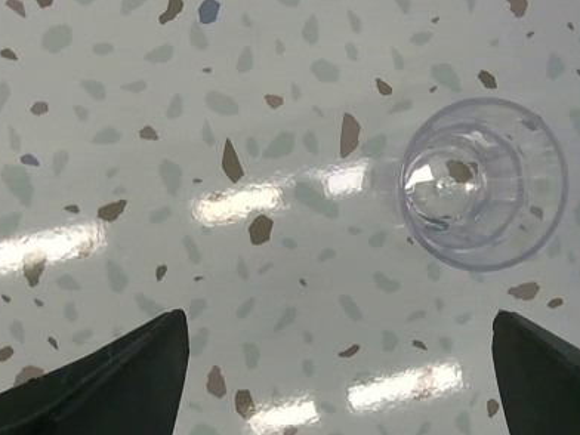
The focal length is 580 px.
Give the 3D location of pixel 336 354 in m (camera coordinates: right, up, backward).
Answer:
(0.030, -0.088, -0.369)

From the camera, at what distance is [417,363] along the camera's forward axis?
0.368 m

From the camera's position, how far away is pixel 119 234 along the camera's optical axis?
0.370 meters

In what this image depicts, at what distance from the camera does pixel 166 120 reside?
36.7 cm

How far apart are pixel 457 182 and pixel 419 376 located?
5.03 inches

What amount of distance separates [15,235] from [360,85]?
23.1 centimetres

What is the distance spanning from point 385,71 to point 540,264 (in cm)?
15.8

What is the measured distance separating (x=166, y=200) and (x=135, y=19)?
0.109m

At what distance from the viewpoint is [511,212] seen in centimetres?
36.4

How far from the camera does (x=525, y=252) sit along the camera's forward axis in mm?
364

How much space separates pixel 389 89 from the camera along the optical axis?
0.363 metres

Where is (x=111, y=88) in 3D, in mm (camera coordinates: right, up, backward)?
(-107, 78, -367)

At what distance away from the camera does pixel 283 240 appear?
1.206 feet

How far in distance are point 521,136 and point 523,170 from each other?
0.071 ft

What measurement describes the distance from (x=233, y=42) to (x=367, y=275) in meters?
0.166

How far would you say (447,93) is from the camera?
0.362m

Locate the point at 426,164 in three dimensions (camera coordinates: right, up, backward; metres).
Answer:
(0.086, 0.033, -0.364)

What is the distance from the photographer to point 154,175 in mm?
368
